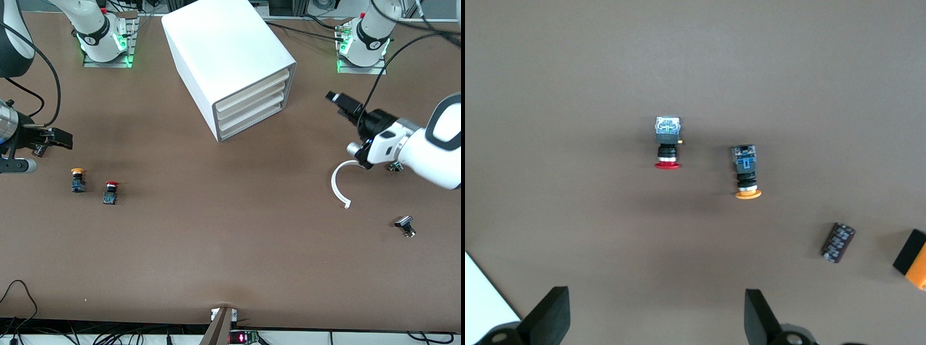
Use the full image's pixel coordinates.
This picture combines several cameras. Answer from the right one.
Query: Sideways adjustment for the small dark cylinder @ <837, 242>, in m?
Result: 0.272 m to the right or so.
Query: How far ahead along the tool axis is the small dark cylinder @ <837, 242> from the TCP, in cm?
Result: About 31.4 cm, forward only.
